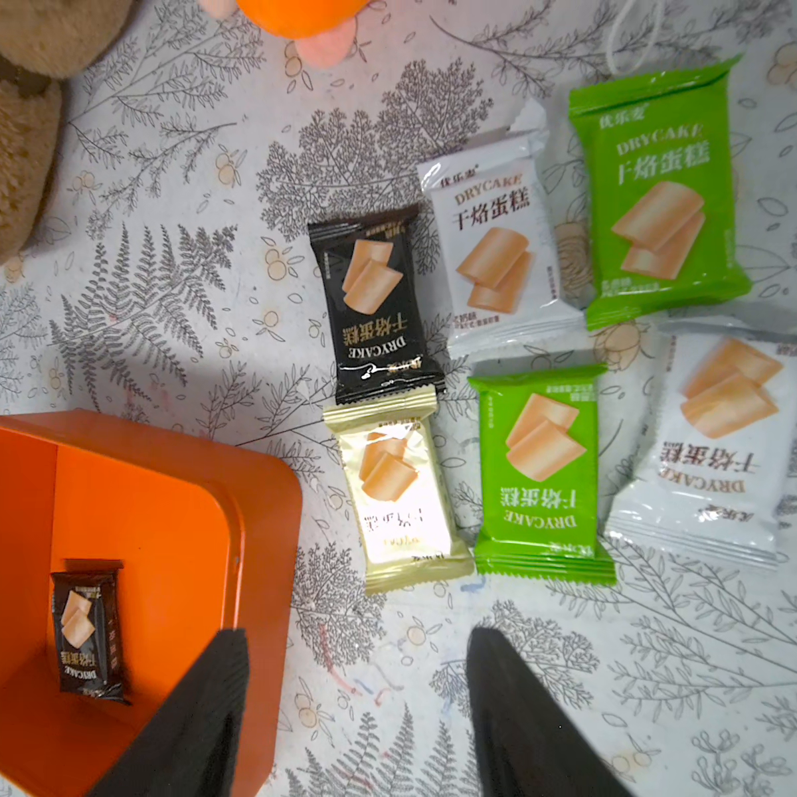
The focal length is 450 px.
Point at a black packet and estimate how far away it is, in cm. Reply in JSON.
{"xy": [378, 341], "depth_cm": 20.1}
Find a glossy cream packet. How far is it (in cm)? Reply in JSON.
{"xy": [414, 549], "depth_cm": 20.3}
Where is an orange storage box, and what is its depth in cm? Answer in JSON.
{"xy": [78, 485], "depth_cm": 29.3}
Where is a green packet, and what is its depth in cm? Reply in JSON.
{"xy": [653, 125], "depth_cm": 16.2}
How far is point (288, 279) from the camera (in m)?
0.234
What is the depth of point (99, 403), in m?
0.288
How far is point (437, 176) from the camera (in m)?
0.192
